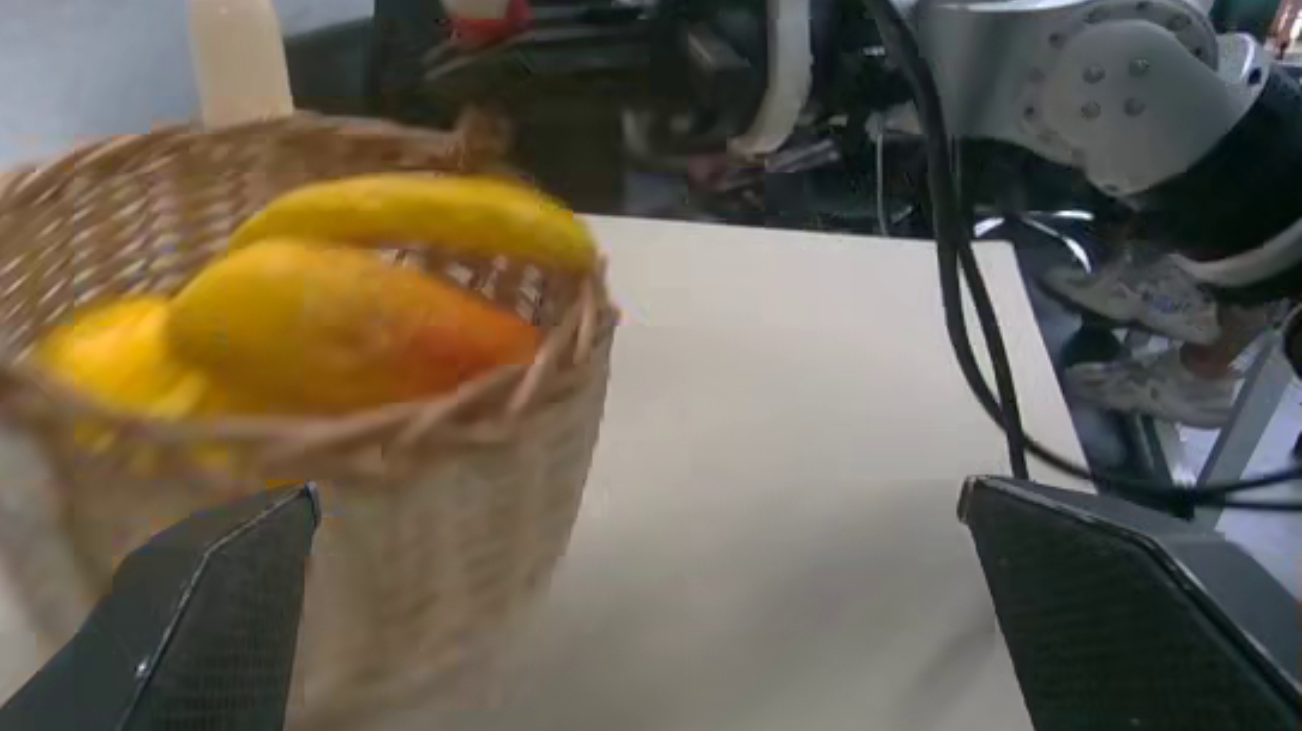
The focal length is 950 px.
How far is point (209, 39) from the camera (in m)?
0.605
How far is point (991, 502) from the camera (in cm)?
9.9
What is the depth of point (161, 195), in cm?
35.7
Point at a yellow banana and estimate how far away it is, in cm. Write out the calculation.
Position in the image: (442, 212)
Edge pixels: (267, 206), (585, 228)
Span in the image = √((585 − 267)² + (228 − 206)²) = 319 px
Physical span ≈ 9.7 cm
Distance from the camera = focal length × physical span / span in the image = 950 × 9.7 / 319 = 28.9 cm
